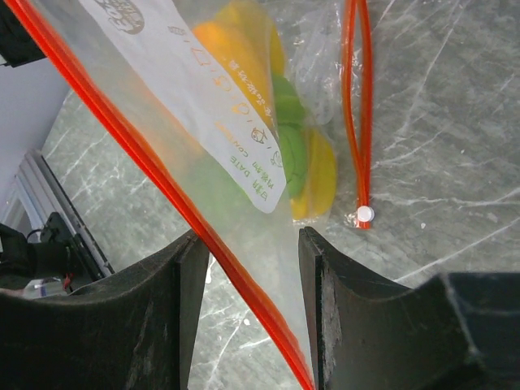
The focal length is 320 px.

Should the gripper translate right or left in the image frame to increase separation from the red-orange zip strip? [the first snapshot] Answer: left
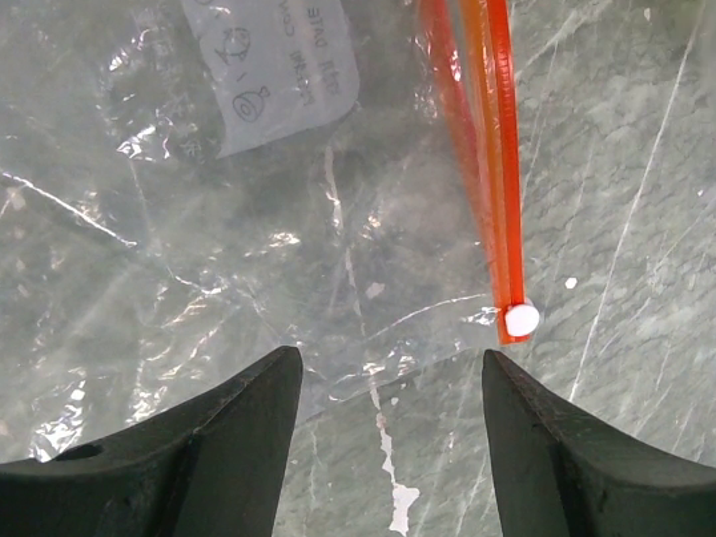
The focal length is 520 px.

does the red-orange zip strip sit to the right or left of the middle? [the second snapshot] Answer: right
